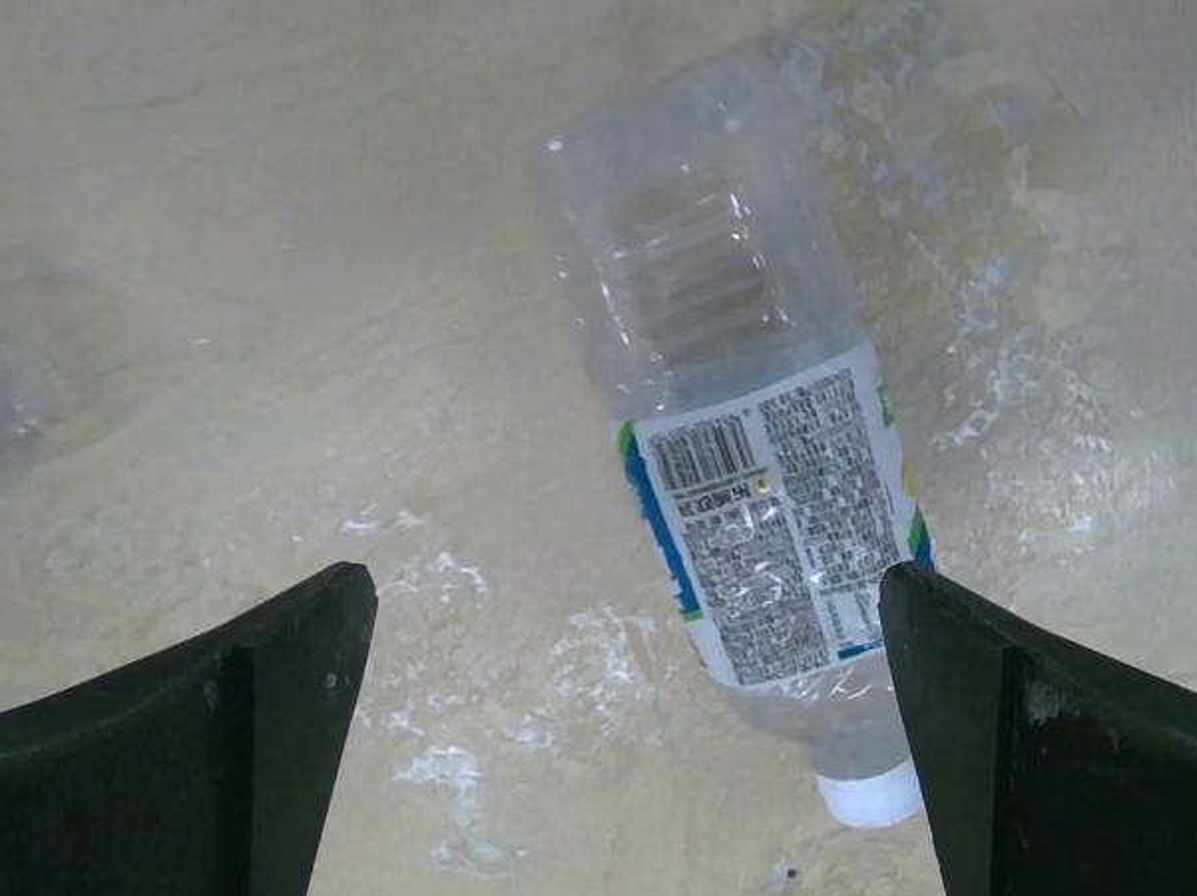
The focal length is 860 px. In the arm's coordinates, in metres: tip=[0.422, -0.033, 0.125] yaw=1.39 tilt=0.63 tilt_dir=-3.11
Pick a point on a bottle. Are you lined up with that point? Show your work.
Bottle: at (731, 363)
Spot straight below the gripper: (659, 499)
Error right in the image ≈ 0.016 m
Error up in the image ≈ 0.030 m
Image right, in the arm's axes = (cos(yaw), sin(yaw)) = (cos(1.39), sin(1.39)) = (0.180, 0.984)
Image up, in the arm's axes = (-sin(yaw), cos(yaw)) = (-0.984, 0.180)
Move = error right × image right + error up × image up = 0.016 × (0.180, 0.984) + 0.030 × (-0.984, 0.180) = (-0.027, 0.021) m
Target = tip + move = (0.422, -0.033) + (-0.027, 0.021) = (0.395, -0.012) m
Length of the move = √((-0.027)² + 0.021²) = 0.034 m
Lined up (within 0.02 m)? 0.034 ≥ 0.02, so no
